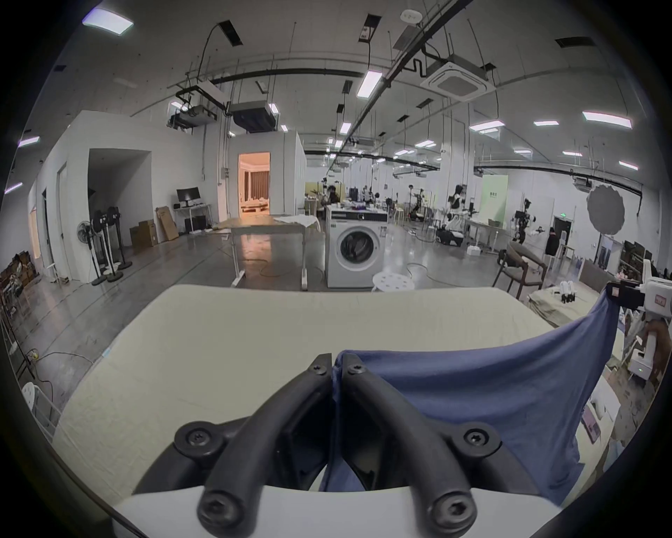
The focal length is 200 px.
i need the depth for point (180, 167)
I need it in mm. 4050mm
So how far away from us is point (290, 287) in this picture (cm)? 214.2cm
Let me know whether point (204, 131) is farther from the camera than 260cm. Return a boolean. true
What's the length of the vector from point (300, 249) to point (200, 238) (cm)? 290.5cm
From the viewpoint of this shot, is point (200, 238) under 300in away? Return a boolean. true
